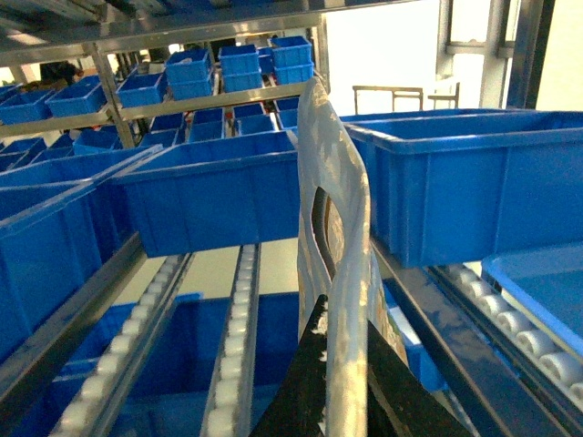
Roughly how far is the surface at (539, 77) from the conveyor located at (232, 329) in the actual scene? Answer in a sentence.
My estimate is 90.6 cm.
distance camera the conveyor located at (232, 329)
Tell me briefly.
Close to 46.7 cm.
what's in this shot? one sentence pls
A pale, glossy object with a dark opening is held up close to the camera by dark gripper fingers, in front of racks of blue bins on roller tracks.
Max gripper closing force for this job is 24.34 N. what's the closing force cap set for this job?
24.34 N
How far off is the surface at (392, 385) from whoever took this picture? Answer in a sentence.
It's about 6.7 cm away.
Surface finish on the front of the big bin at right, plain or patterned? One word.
Plain
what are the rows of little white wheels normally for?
letting bins roll along easily
